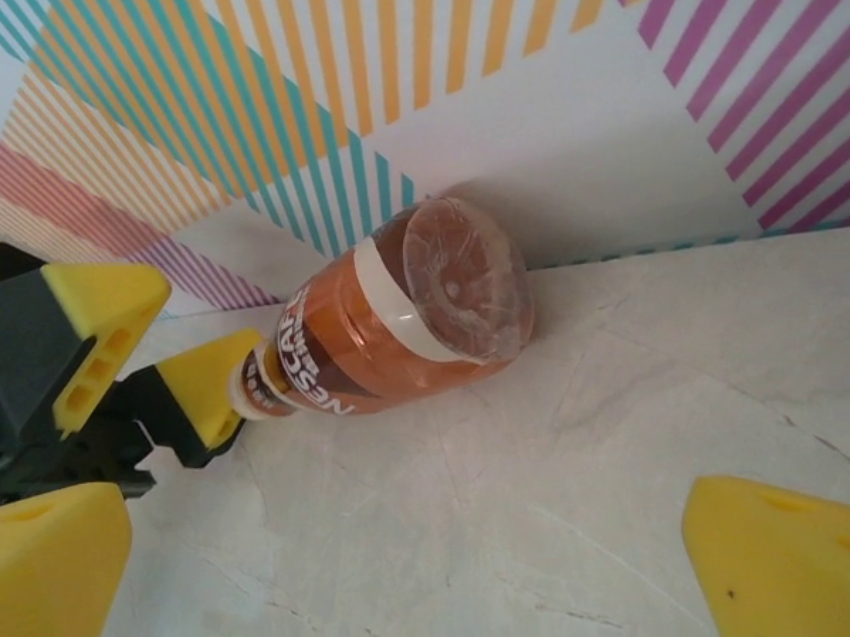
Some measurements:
- Please estimate how far the bottle at x=402, y=311 lies ahead of the gripper tips along its pointing axis. (Unit: centimetres)
- 5.9 centimeters.
